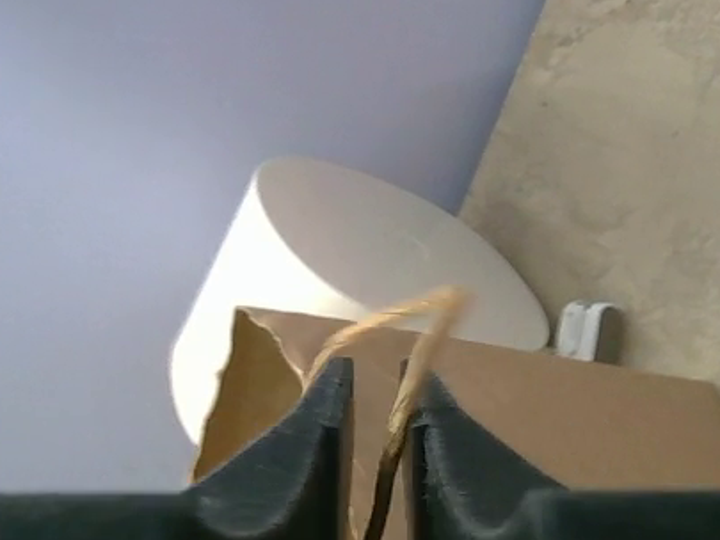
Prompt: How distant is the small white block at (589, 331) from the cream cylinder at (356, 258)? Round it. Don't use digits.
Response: seventeen centimetres

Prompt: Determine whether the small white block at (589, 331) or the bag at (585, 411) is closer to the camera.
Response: the bag

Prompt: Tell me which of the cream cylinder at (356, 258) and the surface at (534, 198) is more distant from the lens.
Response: the surface at (534, 198)

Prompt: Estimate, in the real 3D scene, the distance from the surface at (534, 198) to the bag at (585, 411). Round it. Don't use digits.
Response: thirty-one centimetres

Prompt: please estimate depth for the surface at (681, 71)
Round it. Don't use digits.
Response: forty-nine centimetres

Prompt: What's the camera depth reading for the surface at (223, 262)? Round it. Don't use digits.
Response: forty-nine centimetres

